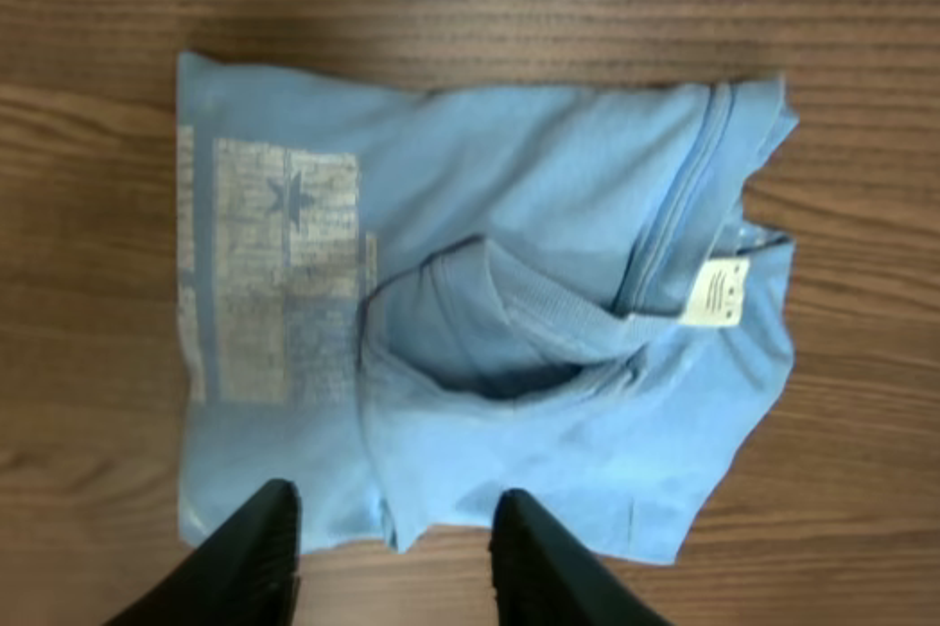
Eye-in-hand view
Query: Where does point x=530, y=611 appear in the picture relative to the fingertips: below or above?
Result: below
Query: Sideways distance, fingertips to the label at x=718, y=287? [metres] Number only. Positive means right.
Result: 0.119
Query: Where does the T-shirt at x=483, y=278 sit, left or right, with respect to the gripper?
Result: right
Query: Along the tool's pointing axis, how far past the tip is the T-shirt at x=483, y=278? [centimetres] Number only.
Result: 12.0
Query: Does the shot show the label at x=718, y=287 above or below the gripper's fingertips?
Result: above
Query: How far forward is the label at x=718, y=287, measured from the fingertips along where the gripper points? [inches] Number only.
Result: 5.0
